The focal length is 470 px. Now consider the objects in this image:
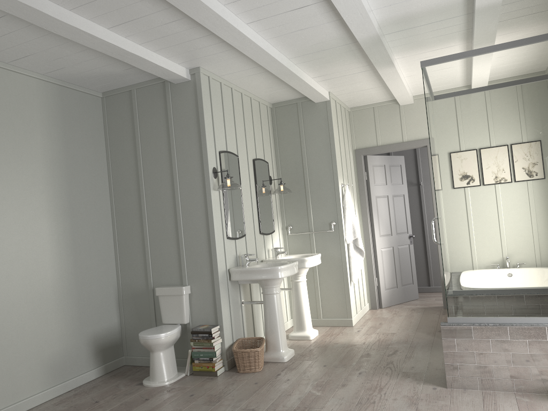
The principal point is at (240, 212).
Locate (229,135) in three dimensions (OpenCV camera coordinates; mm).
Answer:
(-111, -784, 4798)

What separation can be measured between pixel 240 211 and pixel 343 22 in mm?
2020

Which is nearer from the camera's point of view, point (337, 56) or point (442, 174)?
point (442, 174)

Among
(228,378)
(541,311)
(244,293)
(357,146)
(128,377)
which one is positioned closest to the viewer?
(541,311)

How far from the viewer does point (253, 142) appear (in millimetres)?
5341

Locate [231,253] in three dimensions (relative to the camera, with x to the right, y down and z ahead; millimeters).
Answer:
(-87, 393, 4587)

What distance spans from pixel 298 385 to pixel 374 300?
3030mm

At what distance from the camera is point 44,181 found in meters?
4.09

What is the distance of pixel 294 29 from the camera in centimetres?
369

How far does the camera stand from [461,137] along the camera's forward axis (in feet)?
11.0

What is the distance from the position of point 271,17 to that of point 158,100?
5.08ft

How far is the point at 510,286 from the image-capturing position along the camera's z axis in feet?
10.6

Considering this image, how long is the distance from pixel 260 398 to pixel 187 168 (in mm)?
2124

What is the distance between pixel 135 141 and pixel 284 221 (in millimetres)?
2153

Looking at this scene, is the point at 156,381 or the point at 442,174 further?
the point at 156,381

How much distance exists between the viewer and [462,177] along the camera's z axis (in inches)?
132

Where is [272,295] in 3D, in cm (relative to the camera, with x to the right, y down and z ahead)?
(29, 78, 446)

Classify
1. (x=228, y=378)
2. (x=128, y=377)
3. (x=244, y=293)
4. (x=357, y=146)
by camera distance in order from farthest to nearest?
(x=357, y=146)
(x=244, y=293)
(x=128, y=377)
(x=228, y=378)

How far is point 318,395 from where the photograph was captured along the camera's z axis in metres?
3.46

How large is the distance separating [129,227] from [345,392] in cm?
255

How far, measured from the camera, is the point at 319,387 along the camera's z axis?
3.63m

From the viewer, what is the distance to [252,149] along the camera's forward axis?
208 inches

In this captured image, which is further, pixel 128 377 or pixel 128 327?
pixel 128 327
